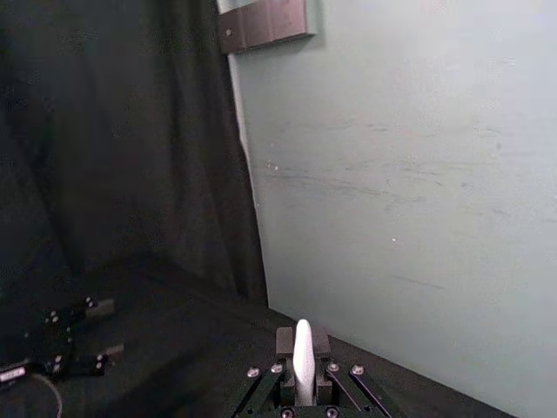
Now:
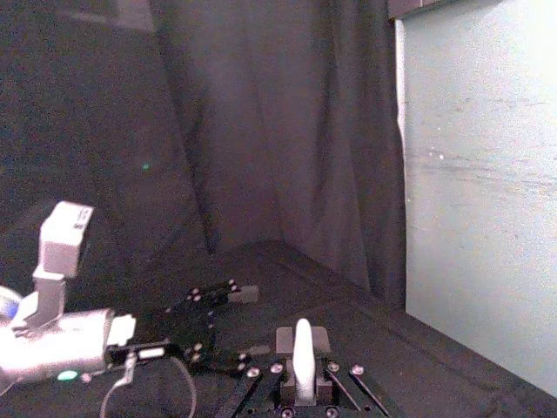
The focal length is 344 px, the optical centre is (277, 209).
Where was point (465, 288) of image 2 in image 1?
[305, 271]
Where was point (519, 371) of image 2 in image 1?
[346, 327]
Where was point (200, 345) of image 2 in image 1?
[60, 356]
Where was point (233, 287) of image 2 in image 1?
[90, 304]
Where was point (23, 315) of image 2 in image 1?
out of view
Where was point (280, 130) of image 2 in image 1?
[134, 151]
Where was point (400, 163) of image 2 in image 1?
[246, 174]
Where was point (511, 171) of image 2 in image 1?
[322, 178]
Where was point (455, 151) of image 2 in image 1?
[285, 163]
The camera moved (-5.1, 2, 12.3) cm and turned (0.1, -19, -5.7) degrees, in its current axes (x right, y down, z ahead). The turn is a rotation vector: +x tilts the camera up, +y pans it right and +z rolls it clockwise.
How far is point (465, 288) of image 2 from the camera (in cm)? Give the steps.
Same point in image 1: (305, 271)
Lens distortion: small
Without the rotation = (305, 271) rotated by (-0.1, 19, 5.7) degrees = (420, 286)
Parallax in x = 420 - 465 = -45 px
Pixels from centre = 420 - 277 = 143 px
Depth = (focal length × move right - pixels from centre × move ahead) / parallax = (344 × (-5.1) - 143 × 12.3) / (-45) = (-1754.4 - 1758.9) / (-45) = -3513.3 / (-45) = 78.1 cm
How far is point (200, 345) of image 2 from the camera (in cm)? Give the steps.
Same point in image 1: (60, 356)
Lens distortion: small
Without the rotation = (60, 356) rotated by (-0.1, 19, 5.7) degrees = (185, 323)
Parallax in y = 323 - 345 = -22 px
Pixels from centre = 323 - 209 = 114 px
Depth = (focal length × move down - pixels from centre × move ahead) / parallax = (344 × 2 - 114 × 12.3) / (-22) = (688 - 1402.2) / (-22) = -714.2 / (-22) = 32.5 cm
